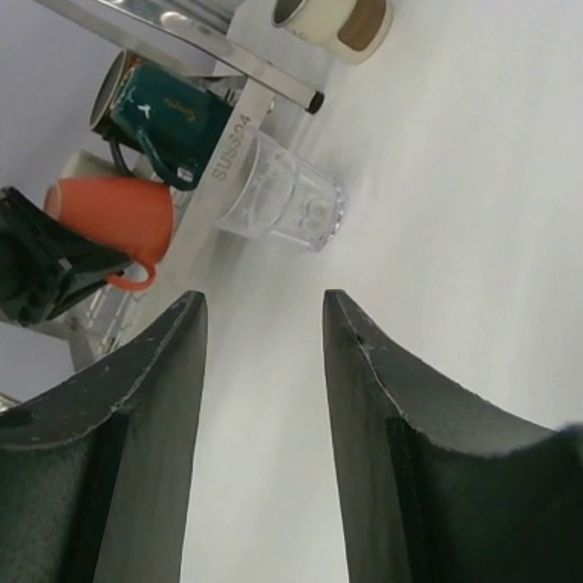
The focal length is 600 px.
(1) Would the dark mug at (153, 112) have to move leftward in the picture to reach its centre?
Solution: No.
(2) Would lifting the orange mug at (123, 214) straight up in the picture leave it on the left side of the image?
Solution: Yes.
